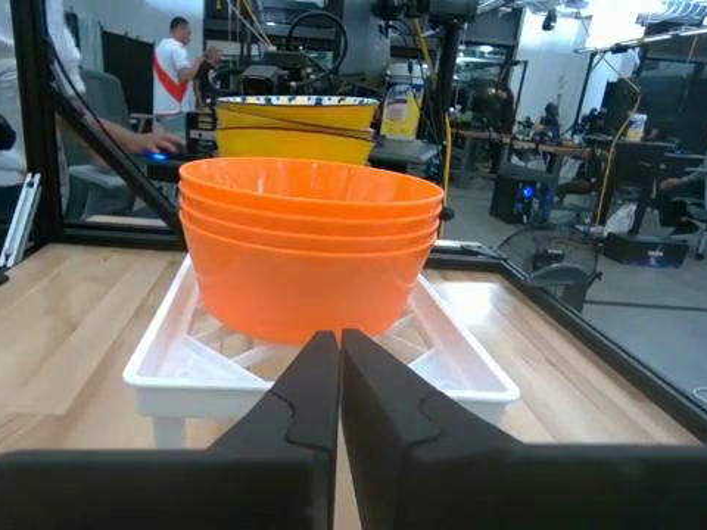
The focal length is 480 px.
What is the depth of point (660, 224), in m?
4.518
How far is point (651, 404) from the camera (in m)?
0.452
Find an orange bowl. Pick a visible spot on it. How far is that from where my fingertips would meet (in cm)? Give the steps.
Where the fingertips would meet: at (341, 349), depth ≈ 10.9 cm
Orange bowl: at (280, 293), depth ≈ 18.5 cm
Ahead = object depth - fingertip depth = 18.5 - 10.9 = 7.6 cm
Right of the fingertips ≈ -1.6 cm
Down from the fingertips ≈ -0.9 cm
Total distance = √(ahead² + right² + down²) = √(7.6² + (-1.6)² + (-0.9)²) = 7.8 cm
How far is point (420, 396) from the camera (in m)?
0.072
